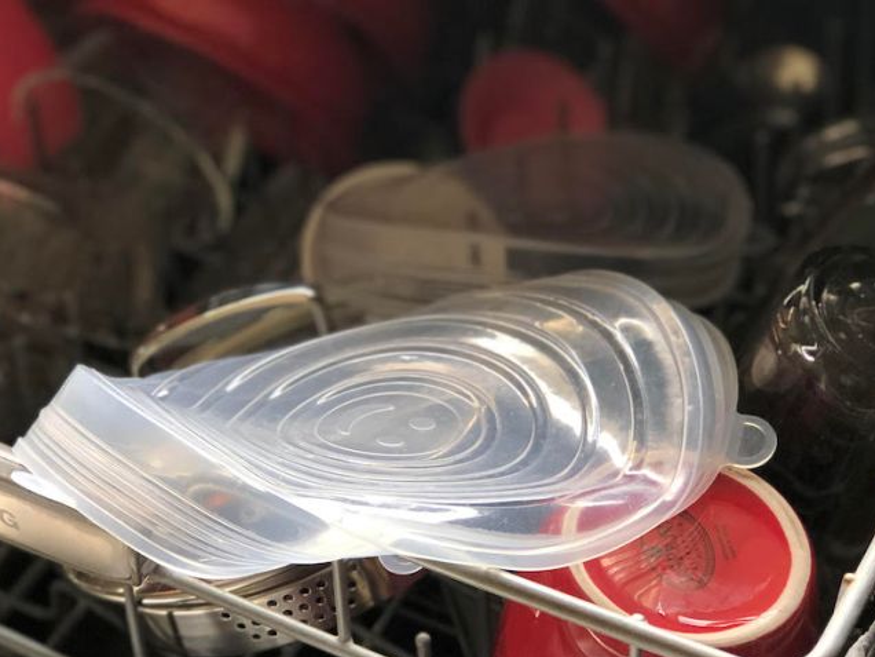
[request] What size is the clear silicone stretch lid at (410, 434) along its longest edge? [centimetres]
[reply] 19.0
